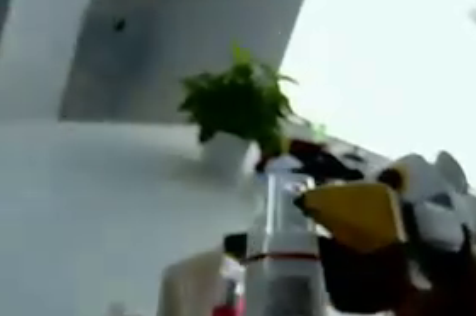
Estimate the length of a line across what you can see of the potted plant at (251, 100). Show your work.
Physical span ≈ 25.6 cm
Endpoints: (200, 127), (280, 86)
Span in the image = √((280 - 200)² + (127 - 86)²) = 90 px
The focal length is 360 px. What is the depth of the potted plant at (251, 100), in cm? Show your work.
Depth = focal length · physical span / span in the image = 360 · 25.6 / 90 = 102.4 cm
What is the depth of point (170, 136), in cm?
133.7
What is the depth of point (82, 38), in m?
2.667
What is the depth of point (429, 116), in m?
2.032
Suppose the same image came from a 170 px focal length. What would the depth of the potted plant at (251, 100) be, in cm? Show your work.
Depth = focal length · physical span / span in the image = 170 · 25.6 / 90 = 48.4 cm
